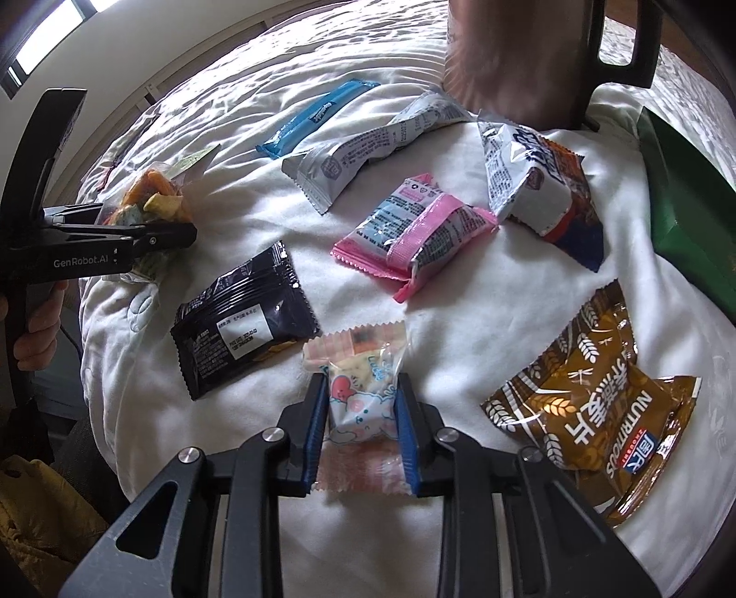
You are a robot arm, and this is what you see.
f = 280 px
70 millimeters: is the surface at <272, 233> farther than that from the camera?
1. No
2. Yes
2
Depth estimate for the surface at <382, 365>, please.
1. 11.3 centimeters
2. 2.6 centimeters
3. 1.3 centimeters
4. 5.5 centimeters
1
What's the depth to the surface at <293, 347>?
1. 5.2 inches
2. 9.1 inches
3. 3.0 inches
1
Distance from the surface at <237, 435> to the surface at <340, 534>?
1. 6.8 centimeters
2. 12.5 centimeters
1
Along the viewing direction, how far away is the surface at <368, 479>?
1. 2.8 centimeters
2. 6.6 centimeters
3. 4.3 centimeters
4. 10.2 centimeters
4
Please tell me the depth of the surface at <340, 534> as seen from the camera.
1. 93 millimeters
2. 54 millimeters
1
